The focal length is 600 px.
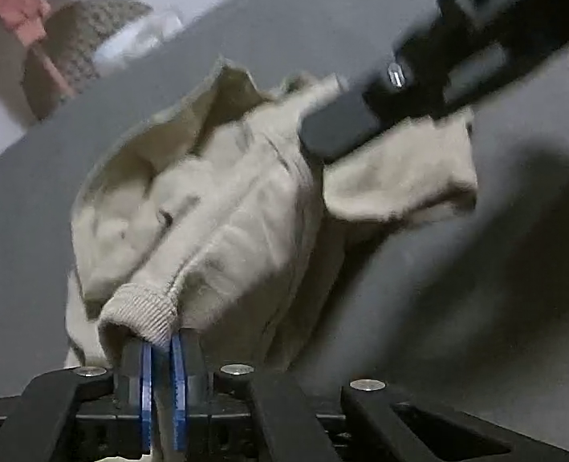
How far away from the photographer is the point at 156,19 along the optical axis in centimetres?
158.0

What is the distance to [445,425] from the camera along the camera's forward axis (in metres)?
0.089

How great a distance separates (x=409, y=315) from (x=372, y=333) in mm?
21

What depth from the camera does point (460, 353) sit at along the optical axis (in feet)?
0.907

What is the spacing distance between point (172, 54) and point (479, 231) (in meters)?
0.487

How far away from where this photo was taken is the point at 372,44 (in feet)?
1.669

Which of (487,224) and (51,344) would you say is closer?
(487,224)

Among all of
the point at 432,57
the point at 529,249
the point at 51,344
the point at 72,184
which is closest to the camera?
the point at 432,57

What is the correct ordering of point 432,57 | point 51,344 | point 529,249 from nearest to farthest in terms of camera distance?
point 432,57 < point 529,249 < point 51,344

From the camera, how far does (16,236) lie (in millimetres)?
558

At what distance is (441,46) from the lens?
7.59 inches

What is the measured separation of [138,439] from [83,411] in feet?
0.035

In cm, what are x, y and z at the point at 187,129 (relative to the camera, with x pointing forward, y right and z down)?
(45.9, -7.5, -8.0)

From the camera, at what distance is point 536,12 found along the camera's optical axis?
0.614ft

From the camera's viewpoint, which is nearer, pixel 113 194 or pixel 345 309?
pixel 345 309

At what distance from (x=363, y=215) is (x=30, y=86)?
1.640 meters

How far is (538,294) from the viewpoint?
279mm

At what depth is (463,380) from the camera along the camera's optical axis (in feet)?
0.872

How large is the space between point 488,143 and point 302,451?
1.077 ft

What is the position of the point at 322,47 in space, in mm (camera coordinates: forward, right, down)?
(544, 40, -170)

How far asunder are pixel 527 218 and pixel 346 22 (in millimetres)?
322

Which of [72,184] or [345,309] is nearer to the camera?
[345,309]

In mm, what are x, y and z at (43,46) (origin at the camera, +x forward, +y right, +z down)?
(1657, -721, -571)
